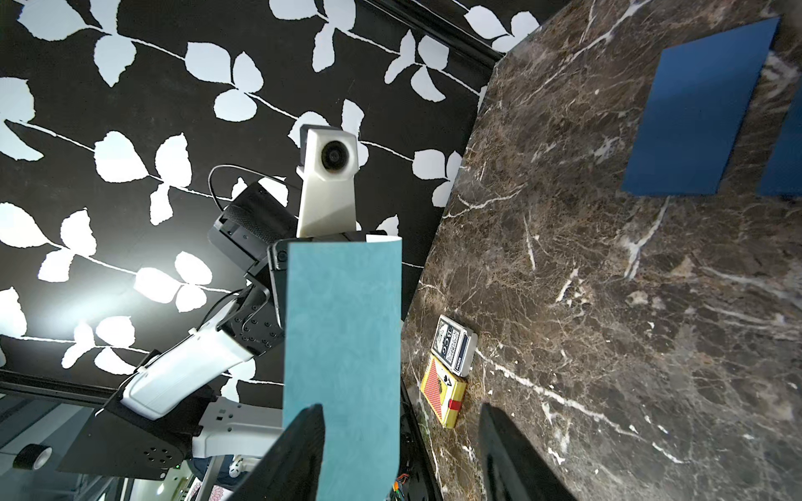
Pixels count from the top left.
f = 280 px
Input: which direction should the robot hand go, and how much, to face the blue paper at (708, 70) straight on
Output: Right by 24.1 centimeters / up by 11.2 centimeters
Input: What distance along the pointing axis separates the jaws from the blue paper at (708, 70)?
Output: 19.7 centimeters
